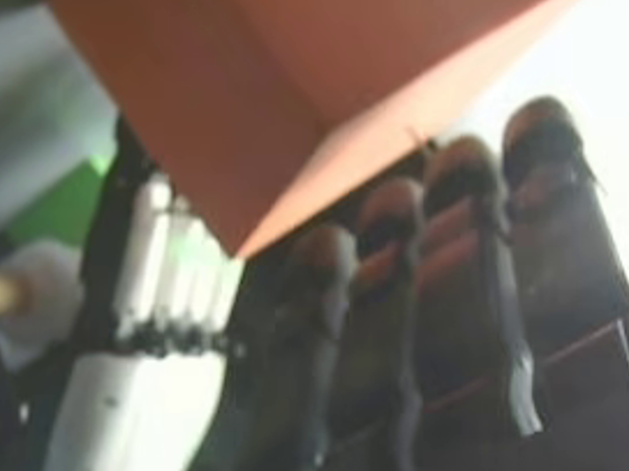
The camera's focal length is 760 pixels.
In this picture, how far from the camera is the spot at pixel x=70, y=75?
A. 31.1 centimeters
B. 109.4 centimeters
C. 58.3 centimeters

A. 31.1 centimeters

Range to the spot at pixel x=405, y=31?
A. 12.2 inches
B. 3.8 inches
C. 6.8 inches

C. 6.8 inches

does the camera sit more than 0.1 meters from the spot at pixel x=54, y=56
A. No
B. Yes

B. Yes

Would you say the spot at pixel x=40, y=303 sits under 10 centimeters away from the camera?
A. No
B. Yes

A. No

